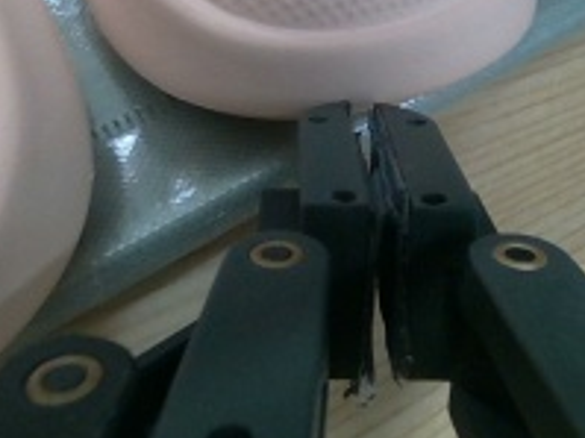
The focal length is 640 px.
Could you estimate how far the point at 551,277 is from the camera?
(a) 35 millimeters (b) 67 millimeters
b
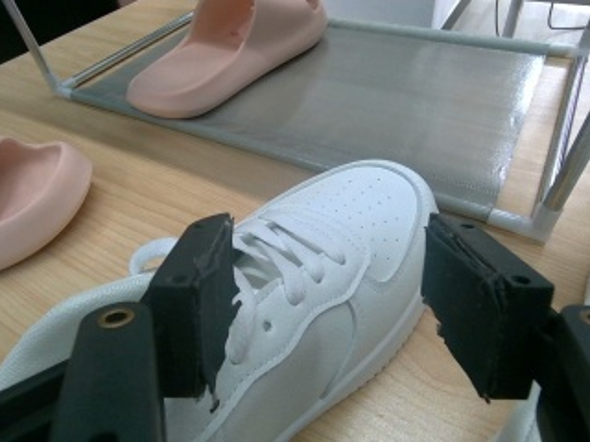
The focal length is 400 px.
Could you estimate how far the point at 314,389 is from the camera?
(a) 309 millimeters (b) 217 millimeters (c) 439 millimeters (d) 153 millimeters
d
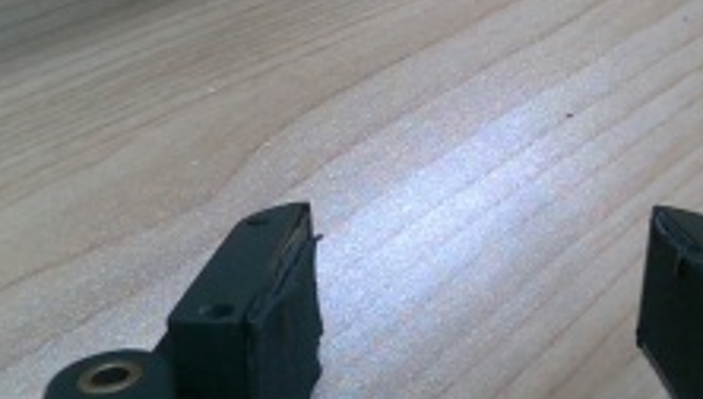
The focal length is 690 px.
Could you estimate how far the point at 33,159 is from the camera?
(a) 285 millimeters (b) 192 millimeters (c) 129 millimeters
c
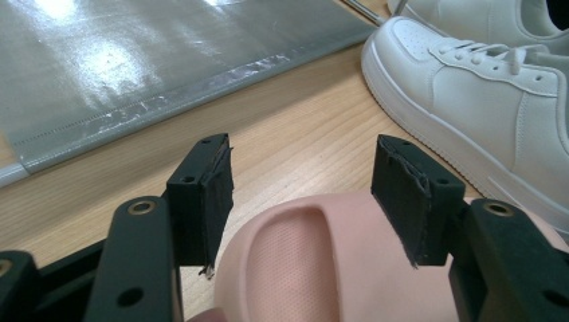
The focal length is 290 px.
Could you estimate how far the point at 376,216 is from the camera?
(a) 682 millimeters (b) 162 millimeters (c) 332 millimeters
b
